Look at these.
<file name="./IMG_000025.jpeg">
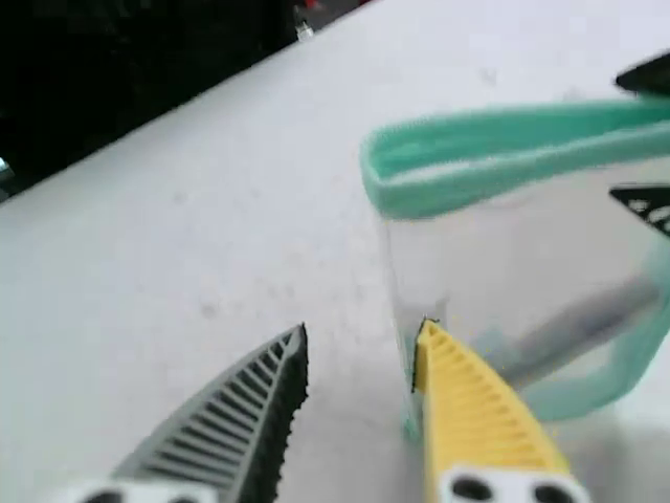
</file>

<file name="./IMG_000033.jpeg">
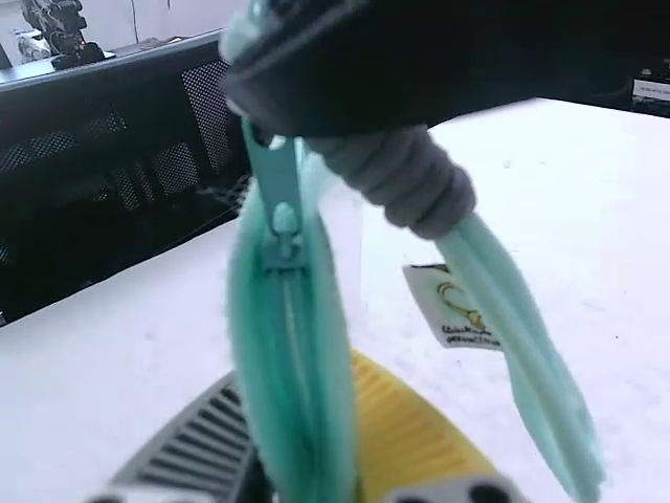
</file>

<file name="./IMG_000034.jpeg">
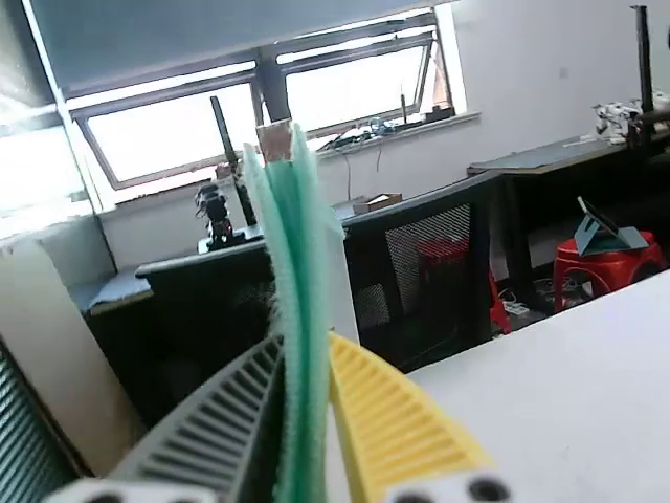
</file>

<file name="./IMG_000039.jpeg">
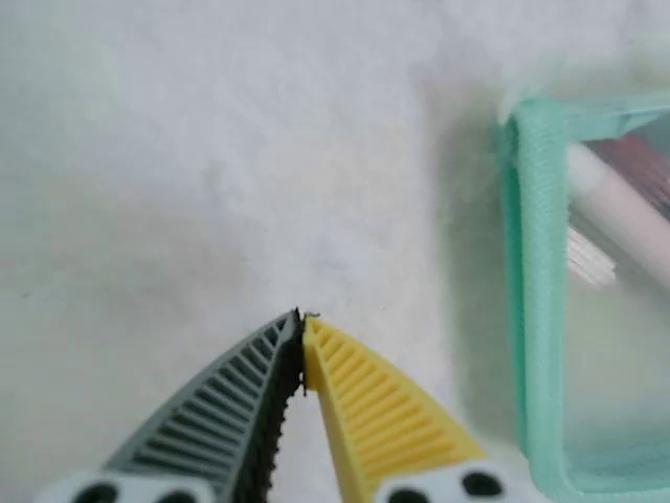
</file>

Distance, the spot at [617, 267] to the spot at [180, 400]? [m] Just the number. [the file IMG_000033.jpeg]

0.342

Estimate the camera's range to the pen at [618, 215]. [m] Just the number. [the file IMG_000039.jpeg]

0.144

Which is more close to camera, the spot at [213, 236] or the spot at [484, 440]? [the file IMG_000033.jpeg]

spot at [484, 440]

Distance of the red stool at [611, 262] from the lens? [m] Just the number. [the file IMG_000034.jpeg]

1.648

